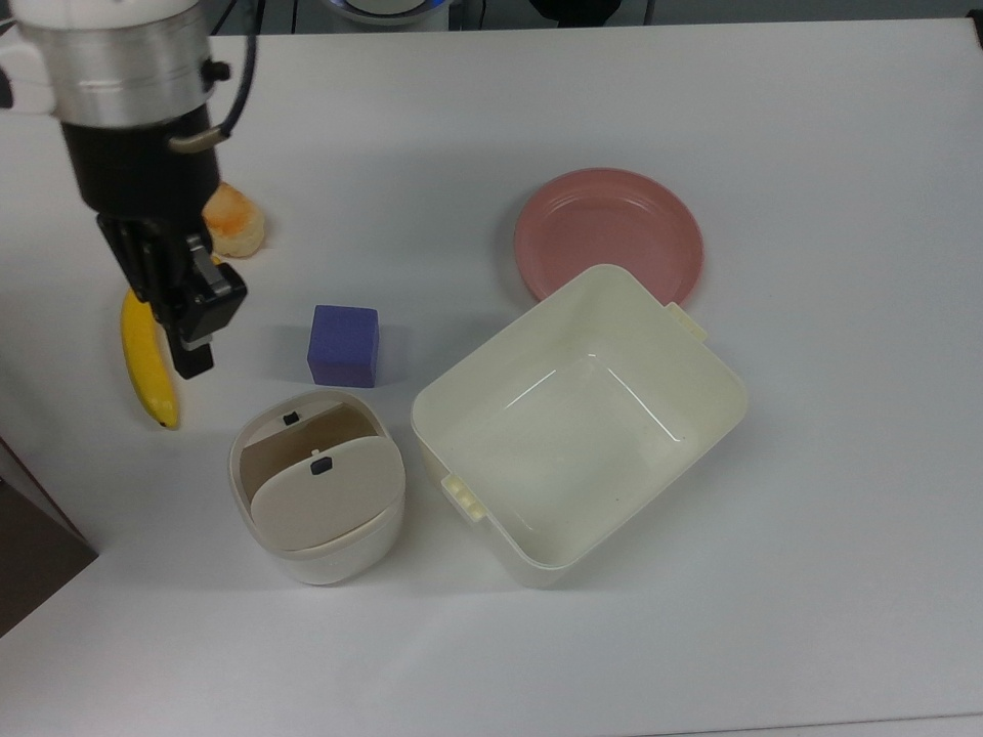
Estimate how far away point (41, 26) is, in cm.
40.5
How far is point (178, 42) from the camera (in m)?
0.426
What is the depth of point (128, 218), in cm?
46.9
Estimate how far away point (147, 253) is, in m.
0.496
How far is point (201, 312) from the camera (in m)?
0.493
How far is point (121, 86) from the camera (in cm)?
42.0
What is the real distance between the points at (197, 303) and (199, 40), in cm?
13.3
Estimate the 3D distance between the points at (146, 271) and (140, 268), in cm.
1.3
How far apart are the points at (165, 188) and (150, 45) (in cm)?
7.5
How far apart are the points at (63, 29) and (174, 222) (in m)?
0.108
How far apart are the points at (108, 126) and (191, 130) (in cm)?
4.0
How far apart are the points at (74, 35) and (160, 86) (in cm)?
4.2
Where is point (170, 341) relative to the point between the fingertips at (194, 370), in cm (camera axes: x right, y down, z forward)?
-0.8, -1.8, -2.2
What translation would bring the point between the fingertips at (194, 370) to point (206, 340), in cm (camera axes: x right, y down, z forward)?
1.4, -1.8, -2.4
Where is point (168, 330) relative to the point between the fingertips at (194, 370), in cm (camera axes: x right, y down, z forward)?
-0.5, -2.4, -3.5
